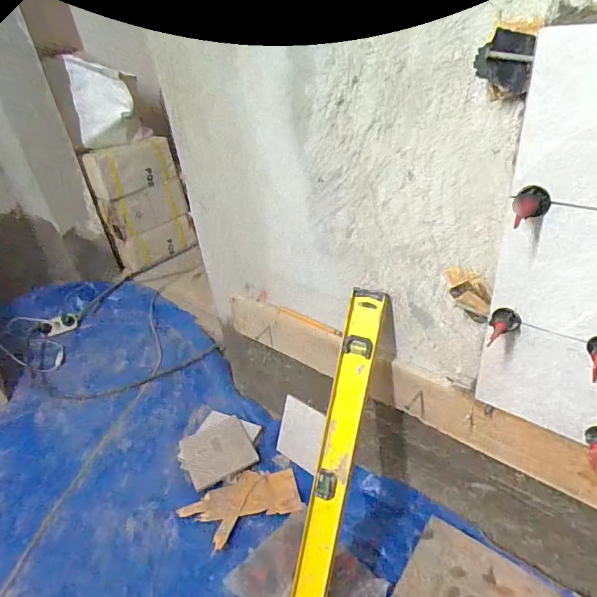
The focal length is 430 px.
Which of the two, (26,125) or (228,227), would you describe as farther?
(26,125)

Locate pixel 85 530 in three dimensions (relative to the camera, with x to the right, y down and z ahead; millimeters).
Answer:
(-449, 489, 907)

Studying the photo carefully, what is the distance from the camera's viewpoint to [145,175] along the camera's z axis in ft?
5.454

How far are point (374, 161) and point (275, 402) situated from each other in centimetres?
67.9

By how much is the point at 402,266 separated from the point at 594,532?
47.2 cm

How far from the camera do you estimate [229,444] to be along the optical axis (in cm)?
104.0

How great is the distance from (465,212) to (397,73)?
0.176m

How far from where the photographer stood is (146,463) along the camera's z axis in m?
1.043

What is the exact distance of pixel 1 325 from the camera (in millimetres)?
1353

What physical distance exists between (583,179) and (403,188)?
0.199 m

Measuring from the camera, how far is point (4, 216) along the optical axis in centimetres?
148.7

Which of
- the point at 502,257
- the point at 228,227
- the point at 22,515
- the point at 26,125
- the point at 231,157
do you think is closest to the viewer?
the point at 502,257

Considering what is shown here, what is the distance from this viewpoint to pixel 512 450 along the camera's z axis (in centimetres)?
61.4

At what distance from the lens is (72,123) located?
1495 mm

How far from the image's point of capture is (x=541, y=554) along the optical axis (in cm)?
71.5

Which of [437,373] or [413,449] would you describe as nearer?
[437,373]

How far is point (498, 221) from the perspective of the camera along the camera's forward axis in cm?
48.6

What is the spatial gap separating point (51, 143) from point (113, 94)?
0.274 metres

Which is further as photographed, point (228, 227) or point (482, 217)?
point (228, 227)

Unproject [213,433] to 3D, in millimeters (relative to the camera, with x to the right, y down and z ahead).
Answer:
(-214, 339, 1084)

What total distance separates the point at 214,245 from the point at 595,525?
0.777 metres

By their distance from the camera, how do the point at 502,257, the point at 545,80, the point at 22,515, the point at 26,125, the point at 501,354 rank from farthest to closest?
the point at 26,125 > the point at 22,515 > the point at 501,354 > the point at 502,257 > the point at 545,80

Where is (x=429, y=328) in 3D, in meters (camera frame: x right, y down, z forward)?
(0.192, 0.044, 0.628)
